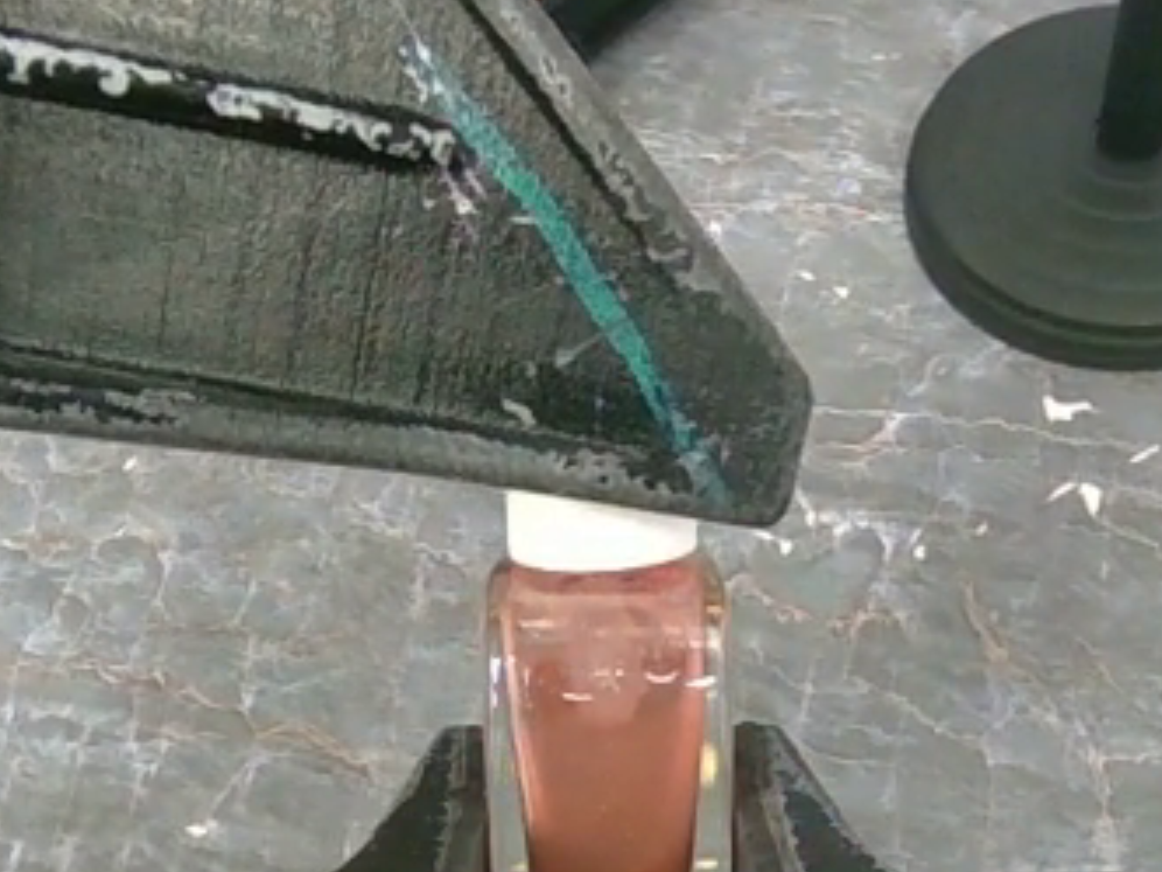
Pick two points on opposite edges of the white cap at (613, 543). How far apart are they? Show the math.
Physical size ~ 1.6 cm
Edge pixels: (507, 527), (687, 555)
Apparent size = sqrt((687 - 507)**2 + (555 - 527)**2) = 182 px
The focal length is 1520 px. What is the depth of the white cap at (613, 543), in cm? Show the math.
Depth = focal length * physical size / apparent size = 1520 * 1.6 / 182 = 13.4 cm
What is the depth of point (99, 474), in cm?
40.2
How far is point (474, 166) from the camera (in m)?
0.11
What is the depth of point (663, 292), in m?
0.11
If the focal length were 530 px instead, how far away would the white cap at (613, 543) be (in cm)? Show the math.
Depth = focal length * physical size / apparent size = 530 * 1.6 / 182 = 4.7 cm
